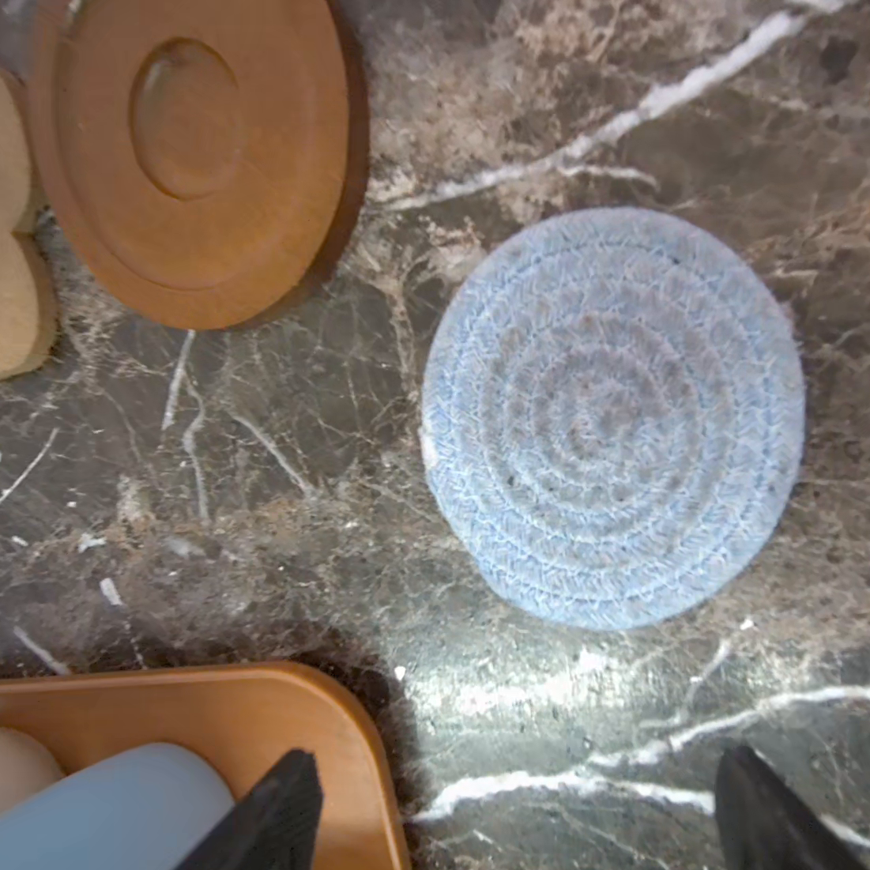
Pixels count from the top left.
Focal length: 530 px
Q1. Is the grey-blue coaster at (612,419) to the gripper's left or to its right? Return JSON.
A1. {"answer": "right"}

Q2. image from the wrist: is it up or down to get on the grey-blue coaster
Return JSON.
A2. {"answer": "up"}

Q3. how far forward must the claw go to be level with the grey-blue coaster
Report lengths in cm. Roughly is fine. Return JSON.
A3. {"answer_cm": 7}

